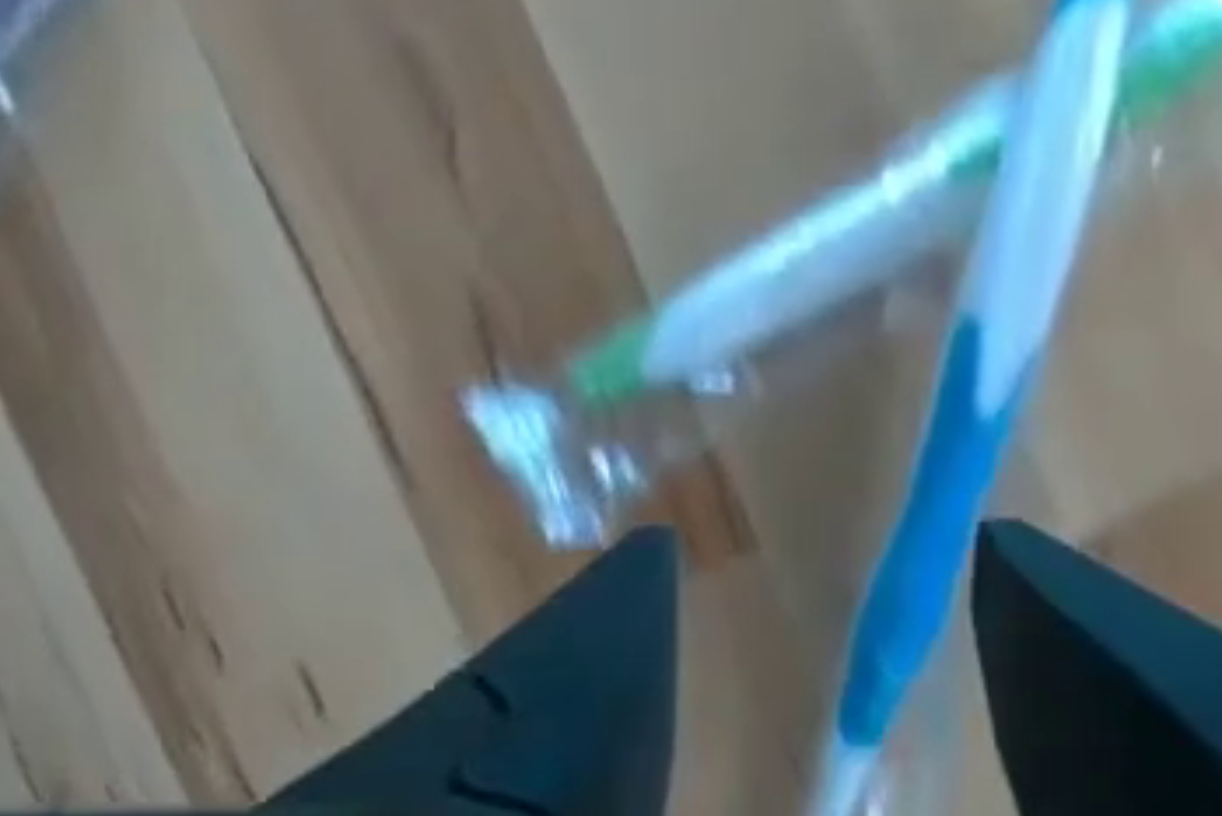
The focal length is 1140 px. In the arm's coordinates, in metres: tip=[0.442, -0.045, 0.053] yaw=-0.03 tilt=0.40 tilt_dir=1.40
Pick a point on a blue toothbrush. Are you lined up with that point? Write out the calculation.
Blue toothbrush: pixel (971, 404)
Where the gripper would land: (786, 503)
Offset right in the picture ≈ 0.022 m
Offset up in the picture ≈ 0.015 m
Picture right, in the arm's axes = (cos(yaw), sin(yaw)) = (cos(-0.03), sin(-0.03)) = (1.000, -0.030)
Picture up, in the arm's axes = (-sin(yaw), cos(yaw)) = (0.030, 1.000)
Move = offset right · picture right + offset up · picture up = 0.022 · (1.000, -0.030) + 0.015 · (0.030, 1.000) = (0.022, 0.014) m
Target = tip + move = (0.442, -0.045) + (0.022, 0.014) = (0.464, -0.031) m
Length of the move = √(0.022² + 0.014²) = 0.026 m
Lined up (within 0.02 m)? 0.026 ≥ 0.02, so no
